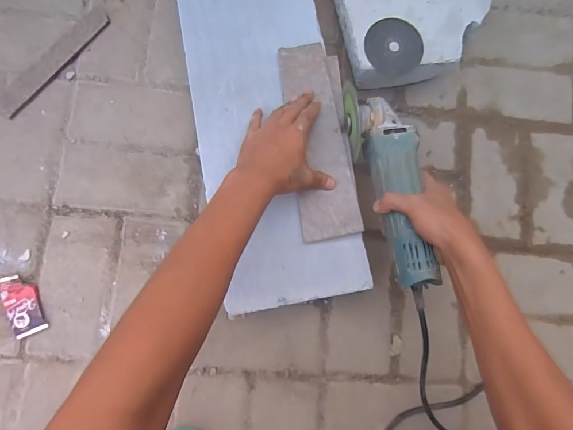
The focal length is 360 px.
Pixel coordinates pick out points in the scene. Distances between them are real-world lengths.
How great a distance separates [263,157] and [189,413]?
0.379 metres

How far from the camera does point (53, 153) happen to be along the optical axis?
0.564 metres

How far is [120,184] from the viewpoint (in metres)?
0.558

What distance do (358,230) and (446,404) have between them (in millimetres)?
293

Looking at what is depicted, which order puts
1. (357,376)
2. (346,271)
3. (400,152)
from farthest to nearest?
(357,376), (346,271), (400,152)

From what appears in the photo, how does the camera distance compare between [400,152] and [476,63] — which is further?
[476,63]

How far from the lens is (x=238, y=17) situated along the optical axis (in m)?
0.515

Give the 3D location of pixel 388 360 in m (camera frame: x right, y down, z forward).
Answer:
(0.153, 0.217, 0.525)

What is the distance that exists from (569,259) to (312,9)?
55.8cm

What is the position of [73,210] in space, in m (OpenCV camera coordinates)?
(-0.315, -0.006, 0.556)

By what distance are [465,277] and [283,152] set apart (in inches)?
9.43

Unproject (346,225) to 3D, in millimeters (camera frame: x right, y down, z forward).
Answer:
(80, 14, 468)

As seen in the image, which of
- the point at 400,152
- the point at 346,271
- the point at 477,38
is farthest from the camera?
the point at 477,38

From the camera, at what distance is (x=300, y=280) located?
471mm

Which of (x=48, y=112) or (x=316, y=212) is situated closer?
(x=316, y=212)

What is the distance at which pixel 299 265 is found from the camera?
0.473 m

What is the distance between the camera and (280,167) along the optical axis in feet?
1.304

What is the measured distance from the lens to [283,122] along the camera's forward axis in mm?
439

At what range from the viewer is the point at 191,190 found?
56.0cm

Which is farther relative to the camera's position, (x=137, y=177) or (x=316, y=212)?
(x=137, y=177)

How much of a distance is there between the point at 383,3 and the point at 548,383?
1.701 feet

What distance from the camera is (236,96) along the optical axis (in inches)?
19.86

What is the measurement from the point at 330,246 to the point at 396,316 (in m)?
0.167
